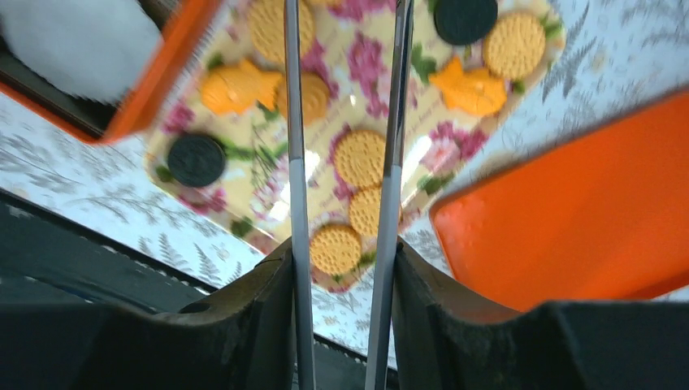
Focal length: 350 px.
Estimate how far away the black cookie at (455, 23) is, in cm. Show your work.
Physical span ≈ 4.5 cm
Opposite edges: (434, 23), (495, 23)
Span in pixels = 495 - 434 = 61 px
Depth = focal length * physical span / span in pixels = 350 * 4.5 / 61 = 25.8 cm
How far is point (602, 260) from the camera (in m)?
0.36
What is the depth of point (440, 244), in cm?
33.8
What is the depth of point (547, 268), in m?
0.36
